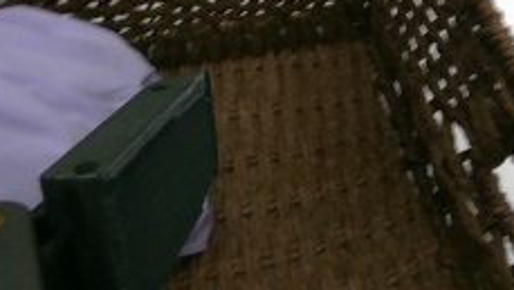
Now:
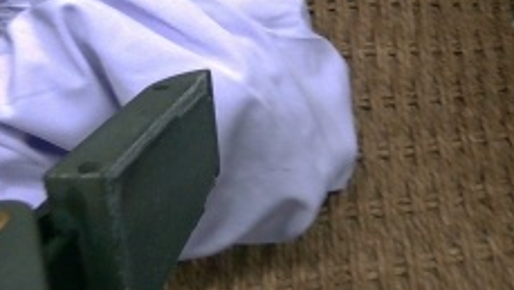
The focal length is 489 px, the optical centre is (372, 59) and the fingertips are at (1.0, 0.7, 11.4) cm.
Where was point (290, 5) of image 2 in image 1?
[130, 79]
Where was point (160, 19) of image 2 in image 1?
out of view
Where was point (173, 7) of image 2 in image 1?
out of view
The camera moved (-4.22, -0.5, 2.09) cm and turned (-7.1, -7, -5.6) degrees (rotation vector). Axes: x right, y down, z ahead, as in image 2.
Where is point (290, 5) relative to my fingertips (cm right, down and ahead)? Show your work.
Same point in image 1: (130, 79)
Lens distortion: small
Without the rotation = (130, 79) rotated by (7.1, 7, 5.6) degrees = (202, -1)
Parallax in x = 202 - 290 = -88 px
Pixels from centre = 202 - 372 = -170 px
Depth = (focal length * move right - pixels from centre * move ahead) / parallax = (489 * (-4.22) - (-170) * 2.09) / (-88) = (-2063.58 - (-355.3)) / (-88) = -1708.28 / (-88) = 19.4 cm
Right of the camera = (x - centre x) * depth / focal length = (290 - 372) * 19.4 / 489 = -3.3 cm
Down from the camera = (y - centre y) * depth / focal length = (5 - 59) * 19.4 / 489 = -2.1 cm
Offset = (right, down, depth) - fingertips = (-3.3, -2.1, 19.4) - (1.0, 0.7, 11.4) = (-4.3, -2.8, 8.0) cm
Is that point where the fingertips would close? no
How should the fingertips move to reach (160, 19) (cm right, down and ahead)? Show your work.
Same point in image 1: out of view, so can't triangulate
Depth by eye ≈ 15.0 cm
Right of the camera = (x - centre x) * depth / focal length = (160 - 372) * 15.0 / 489 = -6.5 cm
Down from the camera = (y - centre y) * depth / focal length = (19 - 59) * 15.0 / 489 = -1.2 cm
Offset = (right, down, depth) - fingertips = (-6.5, -1.2, 15.0) - (1.0, 0.7, 11.4) = (-7.5, -1.9, 3.6) cm
Is that point where the fingertips would close? no
